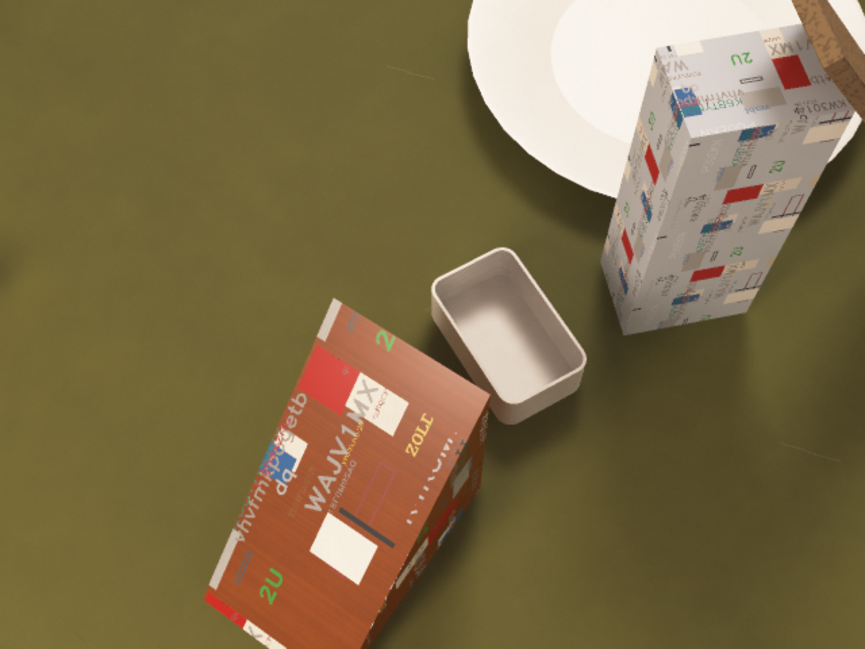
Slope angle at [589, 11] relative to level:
0 deg
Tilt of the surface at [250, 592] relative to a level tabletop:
44 deg
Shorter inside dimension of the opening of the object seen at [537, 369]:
0.044 metres
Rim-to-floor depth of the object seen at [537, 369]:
0.025 metres
